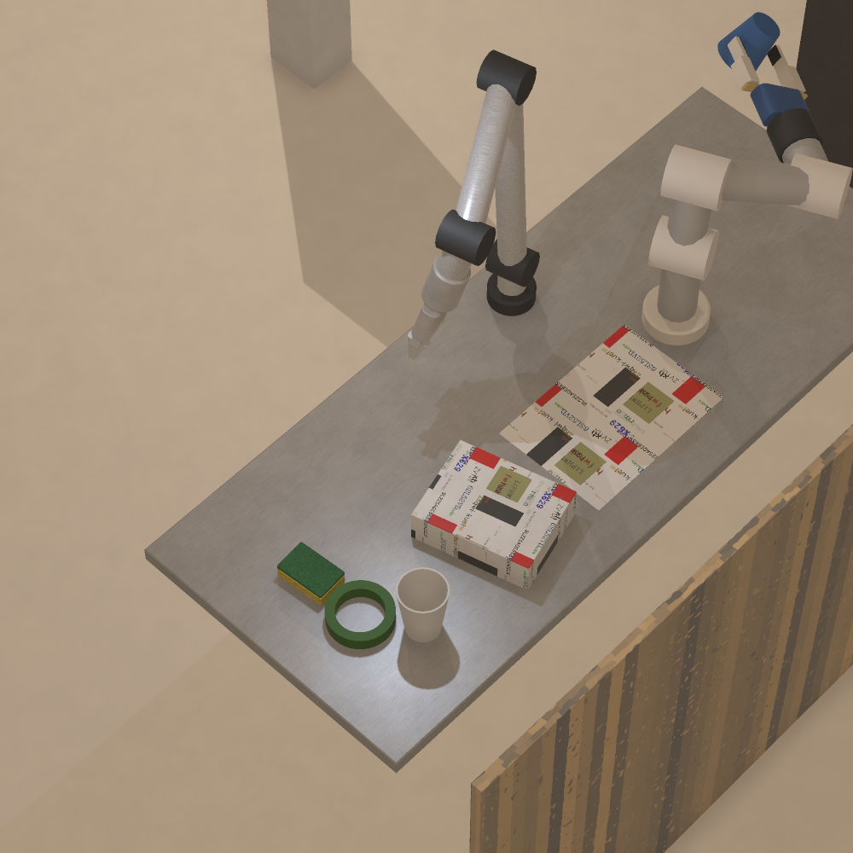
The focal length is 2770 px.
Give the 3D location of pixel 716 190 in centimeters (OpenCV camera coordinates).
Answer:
(43.9, -35.7, 419.7)

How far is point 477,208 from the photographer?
13.010 feet

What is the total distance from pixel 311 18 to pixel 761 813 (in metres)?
1.859

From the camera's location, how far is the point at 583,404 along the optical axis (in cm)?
438.2

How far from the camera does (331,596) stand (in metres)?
4.150

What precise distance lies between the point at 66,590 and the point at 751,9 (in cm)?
196.0

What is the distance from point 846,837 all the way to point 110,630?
134.7 cm

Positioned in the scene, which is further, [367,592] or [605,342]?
[605,342]

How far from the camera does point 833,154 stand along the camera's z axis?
207.54 inches

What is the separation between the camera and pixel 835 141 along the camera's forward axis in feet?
17.196

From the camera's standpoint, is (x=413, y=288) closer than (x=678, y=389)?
No

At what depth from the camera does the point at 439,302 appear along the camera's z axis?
159.66 inches

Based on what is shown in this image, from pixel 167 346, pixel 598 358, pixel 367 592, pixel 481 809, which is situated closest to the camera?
pixel 481 809

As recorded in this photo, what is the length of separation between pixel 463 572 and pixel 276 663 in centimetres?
31.9

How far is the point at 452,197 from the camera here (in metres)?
5.549

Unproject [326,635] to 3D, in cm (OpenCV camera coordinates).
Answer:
(-15.0, 31.1, 413.9)

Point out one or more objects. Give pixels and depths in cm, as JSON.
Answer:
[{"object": "box", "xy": [493, 514], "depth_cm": 418.7}]

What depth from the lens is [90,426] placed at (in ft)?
17.152
